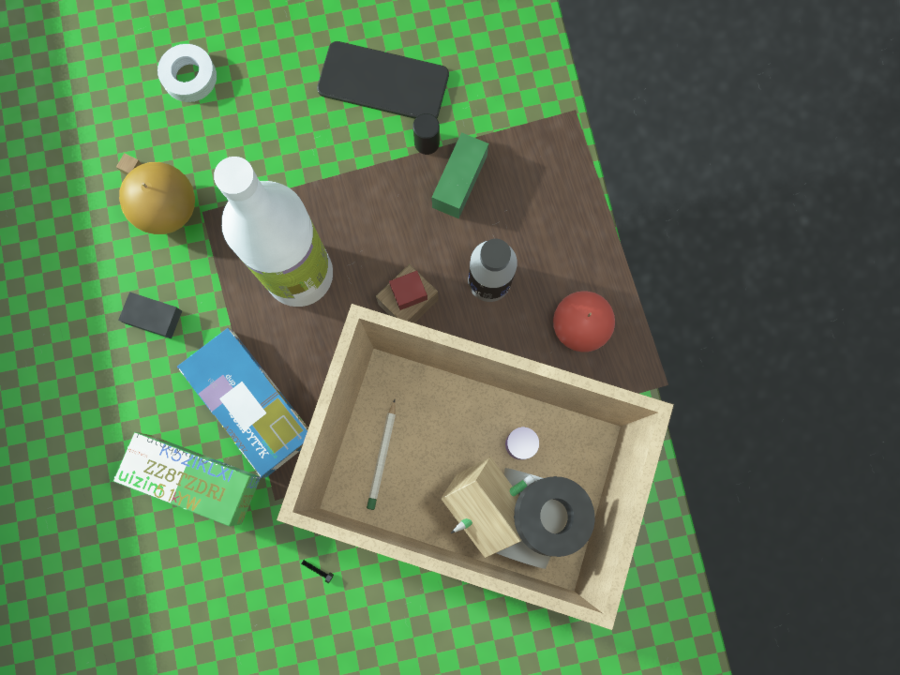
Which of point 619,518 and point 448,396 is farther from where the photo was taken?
point 448,396

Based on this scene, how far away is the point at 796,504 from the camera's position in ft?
5.812

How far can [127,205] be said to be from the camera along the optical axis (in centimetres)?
90.5

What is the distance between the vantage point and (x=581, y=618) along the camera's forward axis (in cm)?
73.0

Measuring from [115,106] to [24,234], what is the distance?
178 mm

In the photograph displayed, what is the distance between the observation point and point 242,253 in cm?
76.2

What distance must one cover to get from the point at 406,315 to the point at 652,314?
1.051m

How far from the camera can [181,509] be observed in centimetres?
91.1

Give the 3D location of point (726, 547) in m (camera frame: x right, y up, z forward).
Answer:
(0.562, -0.426, 1.756)

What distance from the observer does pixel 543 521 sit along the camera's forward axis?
83.6cm

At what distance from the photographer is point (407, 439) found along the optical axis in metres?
0.922

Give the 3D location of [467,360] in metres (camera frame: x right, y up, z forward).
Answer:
(0.016, -0.022, 0.815)

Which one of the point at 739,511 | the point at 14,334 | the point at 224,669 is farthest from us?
the point at 739,511

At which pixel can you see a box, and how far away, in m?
(246,402), 0.903 m

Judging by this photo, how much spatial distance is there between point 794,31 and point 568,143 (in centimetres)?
126.0

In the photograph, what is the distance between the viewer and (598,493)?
0.913 m

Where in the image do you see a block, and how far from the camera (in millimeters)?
(150, 315), 925 millimeters

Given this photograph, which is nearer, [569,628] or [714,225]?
[569,628]

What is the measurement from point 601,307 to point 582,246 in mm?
100
